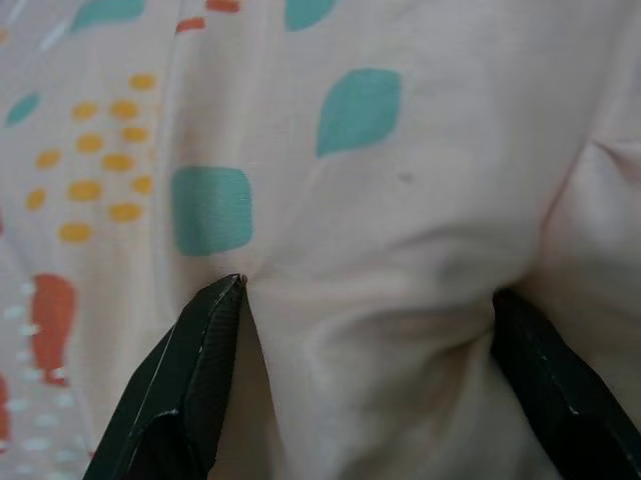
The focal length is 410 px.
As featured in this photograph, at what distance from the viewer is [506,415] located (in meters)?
0.083

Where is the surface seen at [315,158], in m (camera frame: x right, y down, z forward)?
(-0.001, -0.017, 0.089)

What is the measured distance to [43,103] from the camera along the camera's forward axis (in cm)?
13.3

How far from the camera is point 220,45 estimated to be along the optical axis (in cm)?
11.0

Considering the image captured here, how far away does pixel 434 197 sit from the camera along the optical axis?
72mm

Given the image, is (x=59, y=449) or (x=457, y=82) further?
(x=59, y=449)

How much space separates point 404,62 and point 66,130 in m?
0.103

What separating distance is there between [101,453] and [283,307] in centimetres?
3.9

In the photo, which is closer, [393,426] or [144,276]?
[393,426]

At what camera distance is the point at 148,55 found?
0.125 meters

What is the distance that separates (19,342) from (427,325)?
107 millimetres

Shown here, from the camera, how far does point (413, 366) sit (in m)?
0.074

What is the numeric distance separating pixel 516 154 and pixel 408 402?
0.049 m

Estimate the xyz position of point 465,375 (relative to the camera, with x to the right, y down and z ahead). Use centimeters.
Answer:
(2.9, 2.8, 8.2)

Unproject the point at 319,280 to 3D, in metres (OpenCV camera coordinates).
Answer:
(0.000, 0.009, 0.082)

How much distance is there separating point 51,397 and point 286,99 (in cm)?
9.5

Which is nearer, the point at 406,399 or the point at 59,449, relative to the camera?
the point at 406,399

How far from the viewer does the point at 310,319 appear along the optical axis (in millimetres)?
79

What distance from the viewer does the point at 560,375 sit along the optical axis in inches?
2.94

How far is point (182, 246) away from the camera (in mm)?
100

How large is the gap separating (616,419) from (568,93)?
57 millimetres
